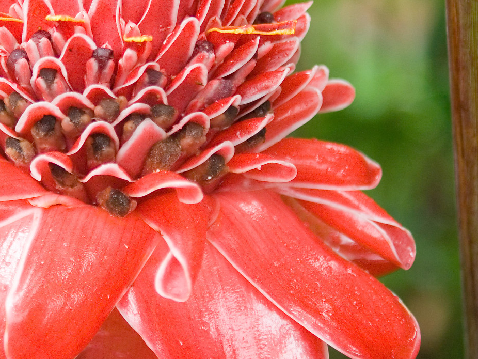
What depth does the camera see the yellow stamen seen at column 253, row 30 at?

Roughly 24.3 cm from the viewpoint.

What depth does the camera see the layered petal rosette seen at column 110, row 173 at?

Roughly 23.5 cm from the viewpoint.

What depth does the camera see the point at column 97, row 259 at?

Roughly 22.5 cm from the viewpoint.

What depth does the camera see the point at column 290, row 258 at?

Roughly 23.3 cm from the viewpoint.

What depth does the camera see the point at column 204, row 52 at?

Roughly 24.6 cm from the viewpoint.

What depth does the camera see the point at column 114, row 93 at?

Roughly 24.8 cm from the viewpoint.

